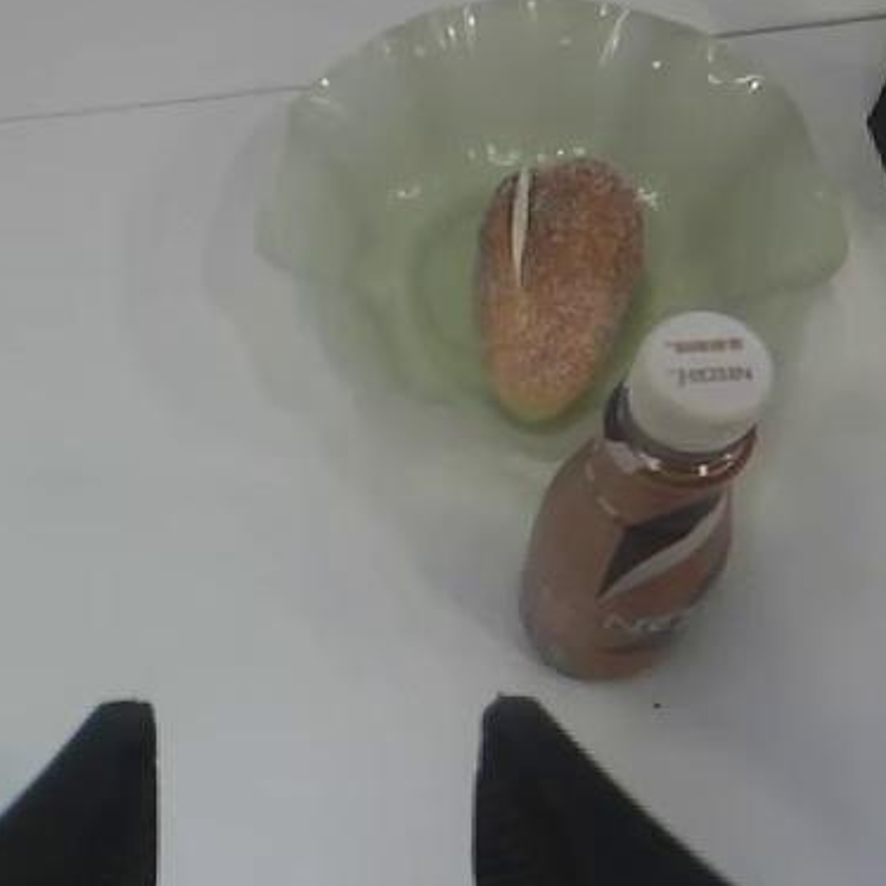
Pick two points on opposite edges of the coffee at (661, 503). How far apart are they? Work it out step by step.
Real size ~ 5.3 cm
Opposite edges: (579, 450), (730, 548)
Apparent size = sqrt((730 - 579)**2 + (548 - 450)**2) = 180 px
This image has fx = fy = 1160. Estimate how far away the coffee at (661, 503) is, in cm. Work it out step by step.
Depth = focal length * real size / apparent size = 1160 * 5.3 / 180 = 34.2 cm
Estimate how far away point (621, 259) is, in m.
0.43
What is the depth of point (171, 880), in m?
0.39
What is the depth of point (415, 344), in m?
0.48
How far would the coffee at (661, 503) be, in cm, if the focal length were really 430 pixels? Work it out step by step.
Depth = focal length * real size / apparent size = 430 * 5.3 / 180 = 12.7 cm
